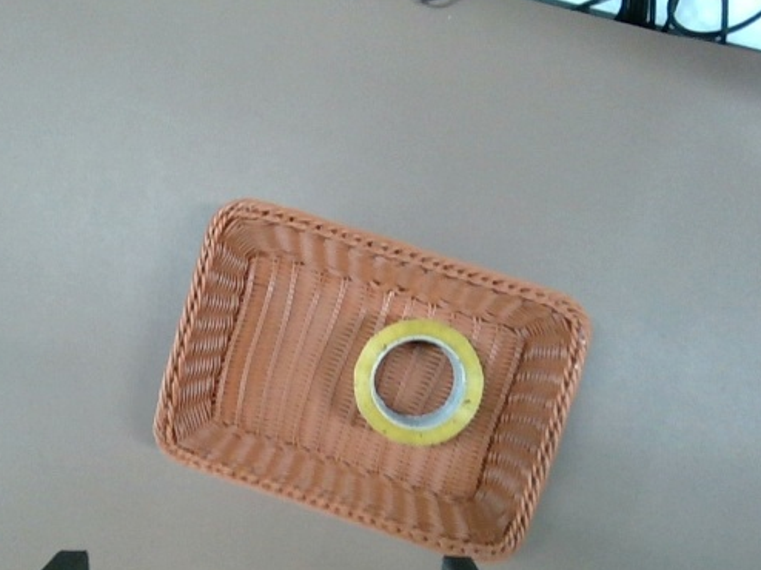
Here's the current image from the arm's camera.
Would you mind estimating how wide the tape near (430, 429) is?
The real width of the tape near (430, 429) is roughly 0.111 m.
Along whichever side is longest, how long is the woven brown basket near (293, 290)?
The estimate for the length of the woven brown basket near (293, 290) is 0.344 m.
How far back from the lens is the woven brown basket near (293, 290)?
The woven brown basket near (293, 290) sits 0.582 m from the camera.
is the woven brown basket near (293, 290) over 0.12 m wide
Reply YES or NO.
YES
